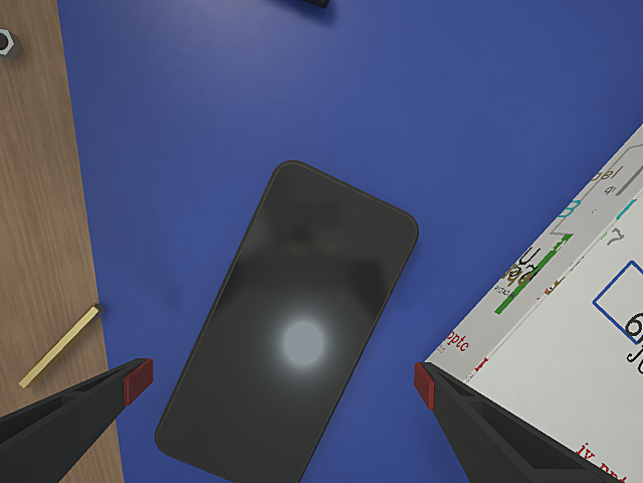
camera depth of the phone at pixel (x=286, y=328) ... 0.149 m.
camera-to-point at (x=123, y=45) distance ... 0.145 m.
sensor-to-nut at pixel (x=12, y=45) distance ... 0.139 m.
